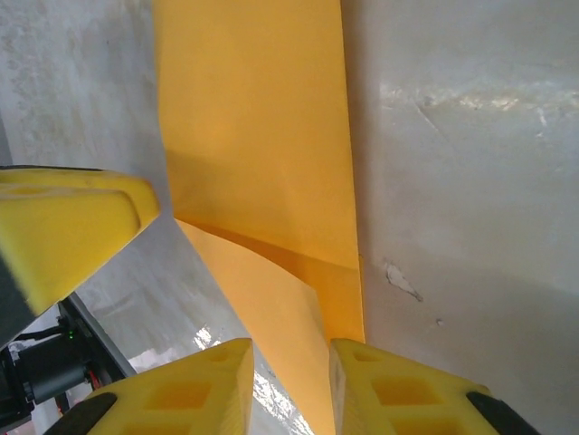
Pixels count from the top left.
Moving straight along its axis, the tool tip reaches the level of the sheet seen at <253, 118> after 5.1 centimetres.
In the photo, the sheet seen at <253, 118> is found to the left of the gripper.
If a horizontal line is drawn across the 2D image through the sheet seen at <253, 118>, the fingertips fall below it.
